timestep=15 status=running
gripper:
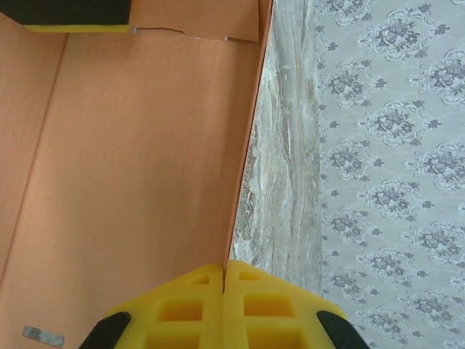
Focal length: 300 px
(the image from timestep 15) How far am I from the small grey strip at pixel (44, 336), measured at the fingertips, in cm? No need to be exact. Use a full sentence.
Measured at the fingertips, my distance to the small grey strip at pixel (44, 336) is 10 centimeters.
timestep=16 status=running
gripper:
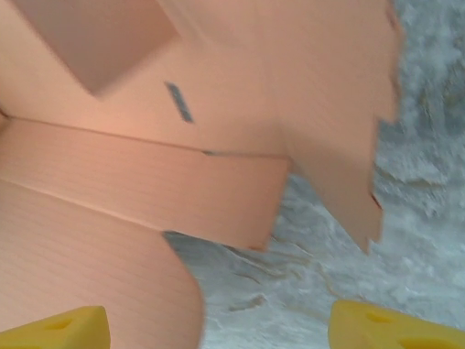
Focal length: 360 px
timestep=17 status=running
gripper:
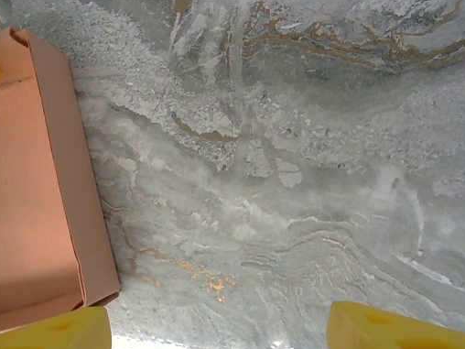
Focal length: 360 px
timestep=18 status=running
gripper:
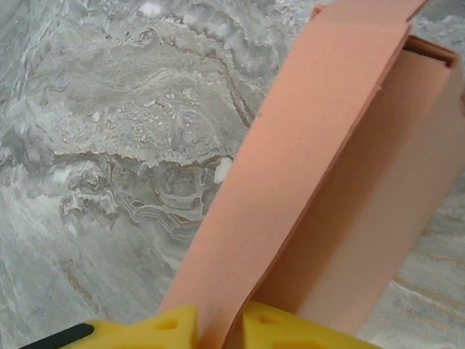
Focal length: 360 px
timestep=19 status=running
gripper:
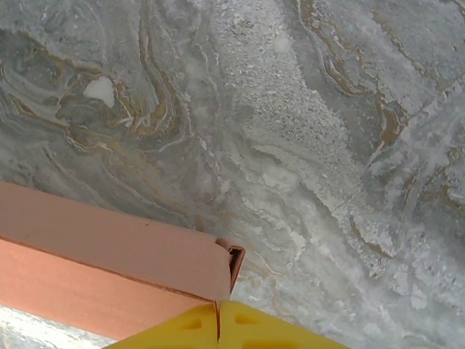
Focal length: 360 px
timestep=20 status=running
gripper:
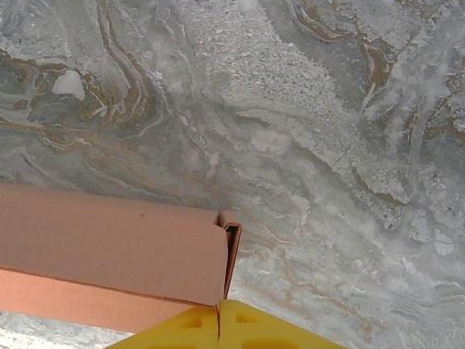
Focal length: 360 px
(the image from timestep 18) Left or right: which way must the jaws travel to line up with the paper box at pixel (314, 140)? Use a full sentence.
Aligning the TCP with the paper box at pixel (314, 140) requires a shift to the right.
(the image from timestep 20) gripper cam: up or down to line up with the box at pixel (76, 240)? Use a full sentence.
To face the box at pixel (76, 240) head-on, the arm should shift in its camera frame up.
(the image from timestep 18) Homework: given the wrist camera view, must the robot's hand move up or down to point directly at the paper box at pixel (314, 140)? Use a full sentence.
In the camera picture, the vertical way to aim at the paper box at pixel (314, 140) is up.
